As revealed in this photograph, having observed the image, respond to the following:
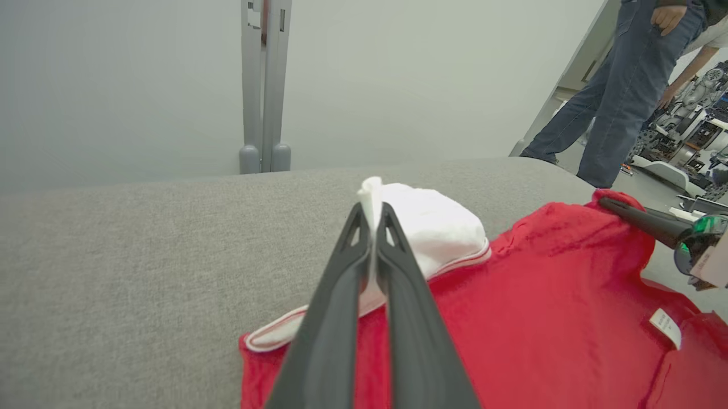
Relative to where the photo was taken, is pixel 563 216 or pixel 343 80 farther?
pixel 343 80

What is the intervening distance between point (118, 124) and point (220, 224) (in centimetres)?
39.2

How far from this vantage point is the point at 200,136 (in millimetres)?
529

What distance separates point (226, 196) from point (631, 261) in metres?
0.444

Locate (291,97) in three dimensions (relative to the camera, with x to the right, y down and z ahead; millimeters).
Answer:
(-149, -201, 570)

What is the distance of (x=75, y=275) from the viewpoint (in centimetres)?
17.0

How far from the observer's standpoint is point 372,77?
623 millimetres

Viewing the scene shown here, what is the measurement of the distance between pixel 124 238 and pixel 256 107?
40.6 centimetres

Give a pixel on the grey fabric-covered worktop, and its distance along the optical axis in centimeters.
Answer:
(114, 256), 18.7 centimeters

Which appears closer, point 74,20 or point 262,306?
point 262,306

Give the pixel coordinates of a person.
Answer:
(620,96)

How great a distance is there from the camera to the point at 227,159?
1.912 feet

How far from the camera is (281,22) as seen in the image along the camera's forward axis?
1.570 ft

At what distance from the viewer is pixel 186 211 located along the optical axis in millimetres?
241

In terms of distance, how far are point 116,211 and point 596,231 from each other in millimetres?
467

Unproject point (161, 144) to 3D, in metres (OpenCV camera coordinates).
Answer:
(-0.374, -0.094, 0.504)

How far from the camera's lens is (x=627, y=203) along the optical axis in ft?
0.975

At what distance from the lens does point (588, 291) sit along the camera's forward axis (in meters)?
0.263

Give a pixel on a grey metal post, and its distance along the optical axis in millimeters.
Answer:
(270, 85), 537 millimeters

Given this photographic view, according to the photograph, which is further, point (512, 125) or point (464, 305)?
point (512, 125)
